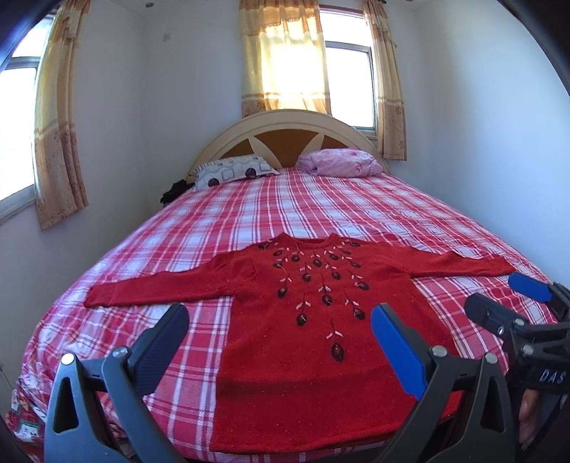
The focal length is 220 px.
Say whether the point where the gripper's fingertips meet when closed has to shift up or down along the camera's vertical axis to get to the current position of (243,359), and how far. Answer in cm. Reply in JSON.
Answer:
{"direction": "down", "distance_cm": 13.1}

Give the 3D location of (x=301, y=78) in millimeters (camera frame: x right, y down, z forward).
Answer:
(207, -1467, 1533)

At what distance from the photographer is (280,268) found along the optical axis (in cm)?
48.9

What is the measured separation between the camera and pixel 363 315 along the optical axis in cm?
33.7

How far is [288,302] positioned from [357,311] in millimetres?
124

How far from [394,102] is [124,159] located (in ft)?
8.24

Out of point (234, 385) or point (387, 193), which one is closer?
point (234, 385)

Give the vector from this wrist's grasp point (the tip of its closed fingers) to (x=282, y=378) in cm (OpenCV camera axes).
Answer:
(0.6, 14.5, 11.8)

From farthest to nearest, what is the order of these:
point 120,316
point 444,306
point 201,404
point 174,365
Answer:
point 120,316 > point 444,306 > point 174,365 > point 201,404

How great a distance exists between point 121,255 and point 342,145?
6.032ft

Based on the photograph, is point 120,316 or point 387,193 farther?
point 387,193

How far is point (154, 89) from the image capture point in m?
1.50

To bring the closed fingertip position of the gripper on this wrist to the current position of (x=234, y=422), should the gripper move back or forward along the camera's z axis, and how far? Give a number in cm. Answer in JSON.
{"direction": "forward", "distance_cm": 6.1}

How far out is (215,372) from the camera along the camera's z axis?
0.26 meters

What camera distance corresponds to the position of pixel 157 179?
6.288 ft

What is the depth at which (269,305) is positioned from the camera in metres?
0.39

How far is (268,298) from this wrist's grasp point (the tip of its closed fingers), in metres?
0.28

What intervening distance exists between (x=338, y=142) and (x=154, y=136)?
1.77m

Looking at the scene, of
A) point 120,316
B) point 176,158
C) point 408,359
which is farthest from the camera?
point 176,158

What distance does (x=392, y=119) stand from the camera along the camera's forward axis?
157.9 cm

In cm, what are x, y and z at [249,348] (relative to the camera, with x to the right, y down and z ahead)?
(-4.3, 15.7, 29.4)

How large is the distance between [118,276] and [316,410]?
1.888 feet

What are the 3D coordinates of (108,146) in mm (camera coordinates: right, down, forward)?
(-1381, -784, 1239)

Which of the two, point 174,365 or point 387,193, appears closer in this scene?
point 174,365

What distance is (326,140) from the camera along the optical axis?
174.8 cm

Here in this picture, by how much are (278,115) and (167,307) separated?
1781mm

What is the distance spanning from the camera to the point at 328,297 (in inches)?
15.44
